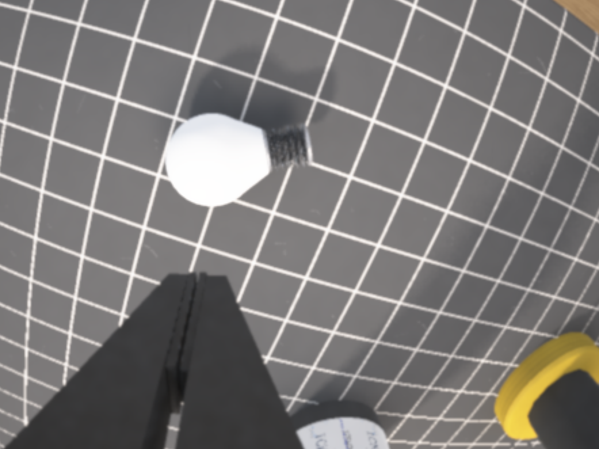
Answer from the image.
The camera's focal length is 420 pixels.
Query: What is the projected distance from the fingertips to the bulb along the approach direction?
Result: 5.7 cm
Query: Could you tell me the side and height adjustment to line the gripper up with the bulb?
Result: right: 0.5 cm; up: 2.0 cm
Query: How far off is the surface at (15, 83) from the hand's fingertips?
Result: 14.1 cm
Query: need to line the fingers up with the surface at (540, 98), which way, left or right?
Result: right
Query: Q: Based on the wrist camera image, which vertical direction must the end effector shift to point directly at the surface at (540, 98)?
Result: up
